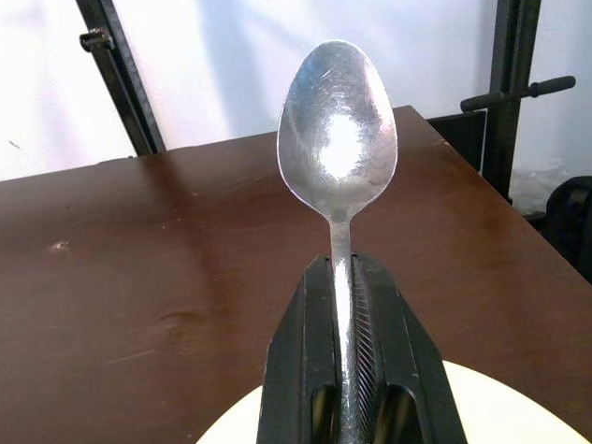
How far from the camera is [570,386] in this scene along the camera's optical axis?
0.21m

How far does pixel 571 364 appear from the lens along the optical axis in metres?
0.22

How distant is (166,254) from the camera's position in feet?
1.24

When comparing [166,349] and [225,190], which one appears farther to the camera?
[225,190]

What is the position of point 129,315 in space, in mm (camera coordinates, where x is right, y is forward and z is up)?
(-139, 315, -78)

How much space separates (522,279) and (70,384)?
0.34 metres

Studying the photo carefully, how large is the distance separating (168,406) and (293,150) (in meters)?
0.20

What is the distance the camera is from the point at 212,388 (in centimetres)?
24.6

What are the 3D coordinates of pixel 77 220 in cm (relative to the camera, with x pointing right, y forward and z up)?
(-28.4, 48.8, 0.3)

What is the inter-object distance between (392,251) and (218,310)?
0.15 metres

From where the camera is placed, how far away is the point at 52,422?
0.25m

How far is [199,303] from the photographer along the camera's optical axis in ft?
1.03

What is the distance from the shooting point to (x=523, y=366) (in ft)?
0.73

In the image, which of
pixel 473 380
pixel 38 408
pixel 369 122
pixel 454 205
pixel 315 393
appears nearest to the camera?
pixel 315 393

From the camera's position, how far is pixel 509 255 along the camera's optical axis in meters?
0.30

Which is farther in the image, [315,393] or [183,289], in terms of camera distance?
[183,289]

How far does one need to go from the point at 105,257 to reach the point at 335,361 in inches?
15.26

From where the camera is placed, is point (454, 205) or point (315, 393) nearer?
point (315, 393)

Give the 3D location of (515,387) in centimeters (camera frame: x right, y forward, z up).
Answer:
(12.4, 21.4, -9.4)

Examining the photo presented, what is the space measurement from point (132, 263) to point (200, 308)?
11.5 cm

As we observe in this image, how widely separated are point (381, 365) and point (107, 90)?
97.1 cm

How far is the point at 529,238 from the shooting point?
311mm

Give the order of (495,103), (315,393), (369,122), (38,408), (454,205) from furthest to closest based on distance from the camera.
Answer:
(495,103)
(454,205)
(38,408)
(369,122)
(315,393)
